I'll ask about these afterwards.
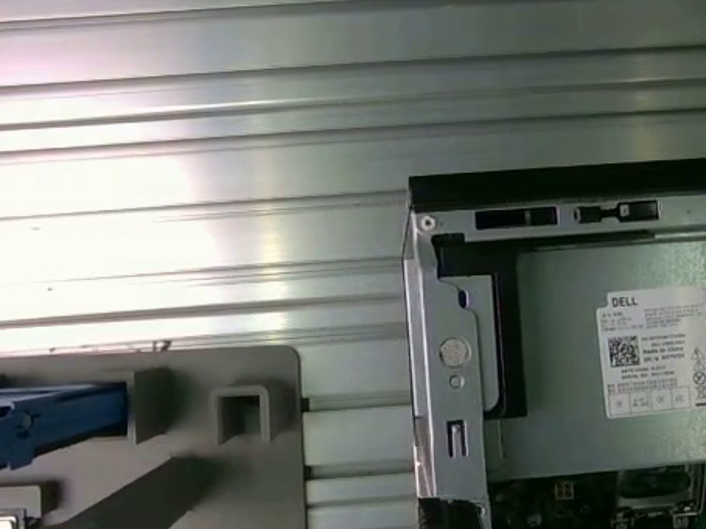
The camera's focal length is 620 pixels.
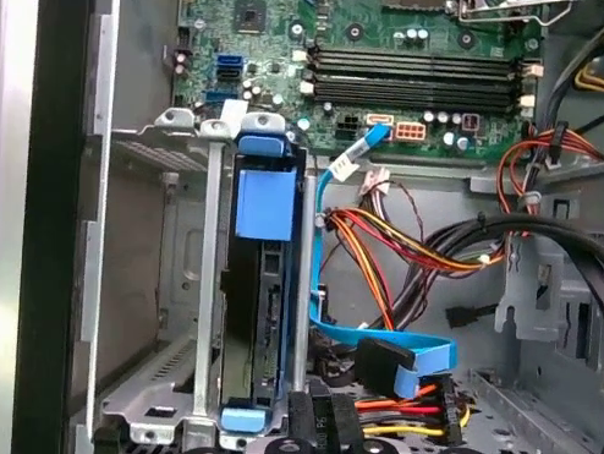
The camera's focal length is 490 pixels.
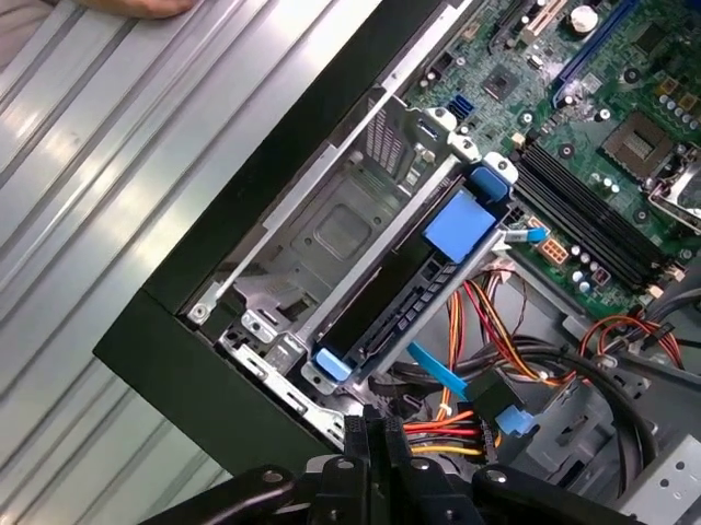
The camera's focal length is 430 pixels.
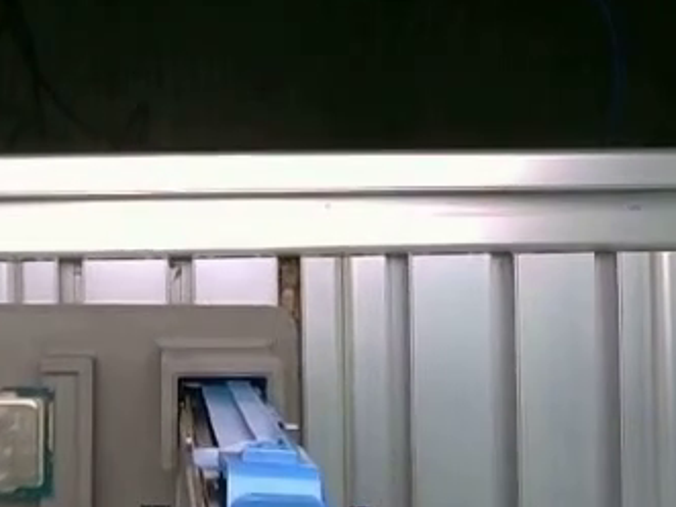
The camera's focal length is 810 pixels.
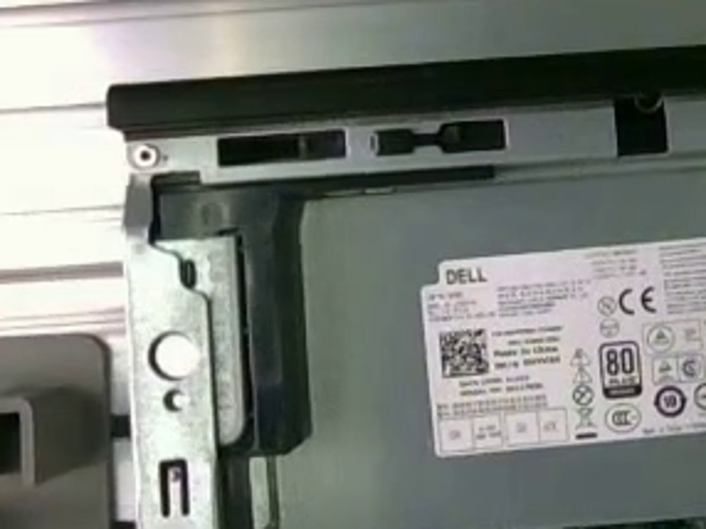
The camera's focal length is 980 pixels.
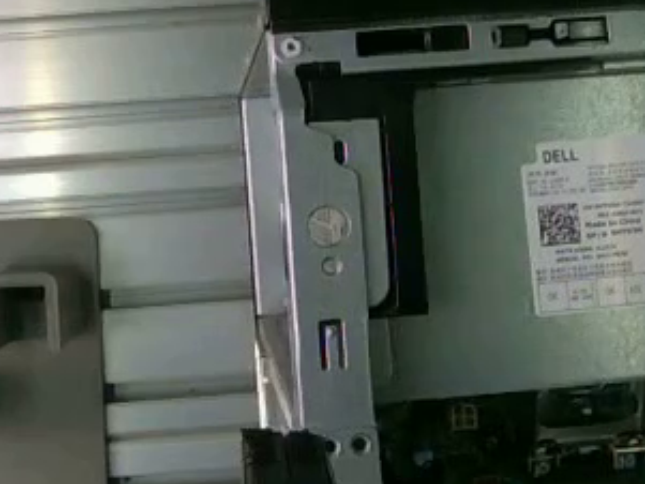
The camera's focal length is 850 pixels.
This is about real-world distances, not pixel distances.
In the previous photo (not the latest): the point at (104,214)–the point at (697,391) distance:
251 mm
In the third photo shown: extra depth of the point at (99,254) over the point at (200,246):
181 mm
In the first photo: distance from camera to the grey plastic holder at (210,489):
356 mm
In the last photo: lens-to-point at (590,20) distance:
203 mm
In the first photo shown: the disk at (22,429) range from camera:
239 mm
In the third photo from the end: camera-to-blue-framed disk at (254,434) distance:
177 mm
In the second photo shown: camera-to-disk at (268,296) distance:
192 mm
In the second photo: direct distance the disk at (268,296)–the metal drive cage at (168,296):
172 mm
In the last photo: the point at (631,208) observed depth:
218 mm
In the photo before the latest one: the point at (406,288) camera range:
215 mm
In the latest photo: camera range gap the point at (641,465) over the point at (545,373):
155 mm
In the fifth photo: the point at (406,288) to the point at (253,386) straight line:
39 mm
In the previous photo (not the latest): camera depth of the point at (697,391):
208 mm
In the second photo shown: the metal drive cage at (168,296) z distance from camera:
341 mm
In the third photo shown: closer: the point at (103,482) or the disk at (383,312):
the disk at (383,312)
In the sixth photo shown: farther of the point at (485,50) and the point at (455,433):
the point at (455,433)
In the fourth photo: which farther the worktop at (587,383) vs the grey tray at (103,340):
the worktop
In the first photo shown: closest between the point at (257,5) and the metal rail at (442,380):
the metal rail at (442,380)
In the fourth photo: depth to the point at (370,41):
1148 mm
